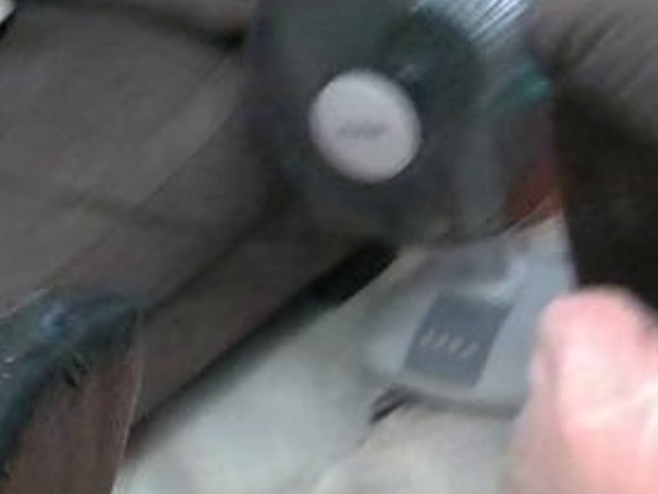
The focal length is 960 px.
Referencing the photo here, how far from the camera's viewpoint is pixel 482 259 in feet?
3.693

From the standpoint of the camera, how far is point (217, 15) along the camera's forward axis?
98.1 centimetres

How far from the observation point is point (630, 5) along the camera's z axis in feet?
1.951

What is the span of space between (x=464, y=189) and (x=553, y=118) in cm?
20.4

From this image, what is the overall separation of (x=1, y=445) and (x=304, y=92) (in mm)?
822

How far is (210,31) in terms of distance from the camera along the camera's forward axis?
3.288 feet

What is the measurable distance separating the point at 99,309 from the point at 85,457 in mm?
15

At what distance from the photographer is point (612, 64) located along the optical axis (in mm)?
603

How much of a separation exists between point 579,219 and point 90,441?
0.712 m

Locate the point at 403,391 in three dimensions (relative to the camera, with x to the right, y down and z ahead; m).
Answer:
(0.086, 0.168, 1.106)

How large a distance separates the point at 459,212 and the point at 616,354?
10.37 inches

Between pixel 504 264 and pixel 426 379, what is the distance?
173 millimetres

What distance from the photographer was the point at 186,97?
0.975 meters

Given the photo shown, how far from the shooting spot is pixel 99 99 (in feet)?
3.153

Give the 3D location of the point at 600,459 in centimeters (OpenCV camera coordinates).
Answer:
(19.6, 15.3, 67.3)

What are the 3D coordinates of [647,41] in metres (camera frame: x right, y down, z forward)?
(0.199, -0.129, 0.585)

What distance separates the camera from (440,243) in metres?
0.952

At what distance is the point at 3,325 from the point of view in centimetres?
8.4
